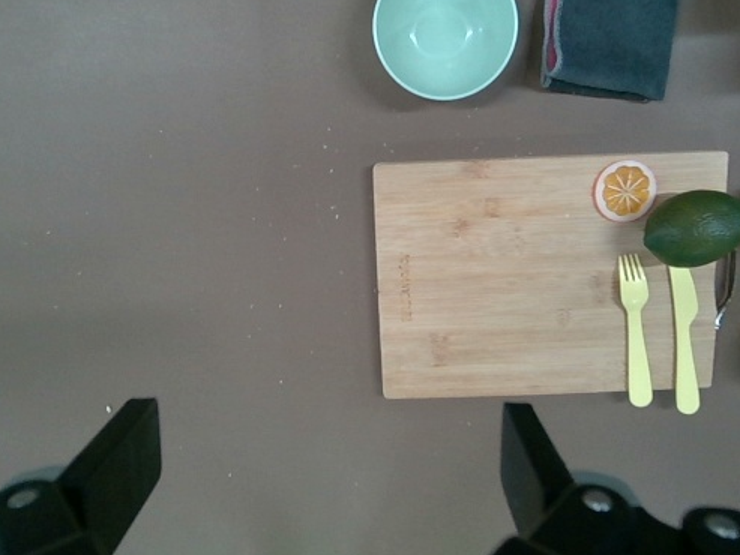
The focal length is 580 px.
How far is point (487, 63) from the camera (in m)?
0.497
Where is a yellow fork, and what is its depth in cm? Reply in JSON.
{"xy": [634, 326], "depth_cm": 56.1}
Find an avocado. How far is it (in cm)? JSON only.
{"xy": [698, 225], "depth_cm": 48.6}
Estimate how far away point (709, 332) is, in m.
0.565
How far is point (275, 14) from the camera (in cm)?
53.4
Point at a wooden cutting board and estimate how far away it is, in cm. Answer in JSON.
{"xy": [548, 276], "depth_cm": 55.8}
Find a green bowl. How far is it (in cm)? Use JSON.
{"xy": [445, 24], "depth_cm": 51.7}
